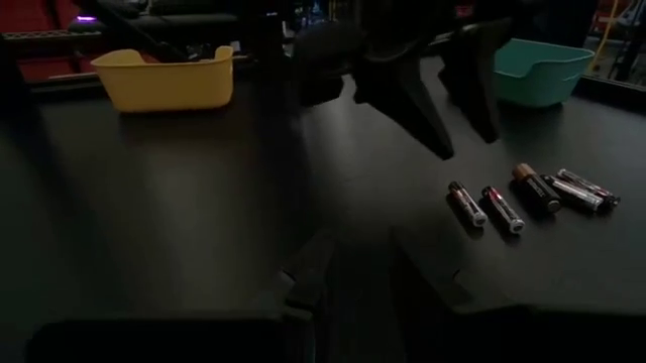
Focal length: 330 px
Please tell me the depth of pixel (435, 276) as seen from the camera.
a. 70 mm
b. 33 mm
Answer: a
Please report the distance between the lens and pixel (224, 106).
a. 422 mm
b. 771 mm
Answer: a
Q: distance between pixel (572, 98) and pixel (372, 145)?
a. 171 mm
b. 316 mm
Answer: b
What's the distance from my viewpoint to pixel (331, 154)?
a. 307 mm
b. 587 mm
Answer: a
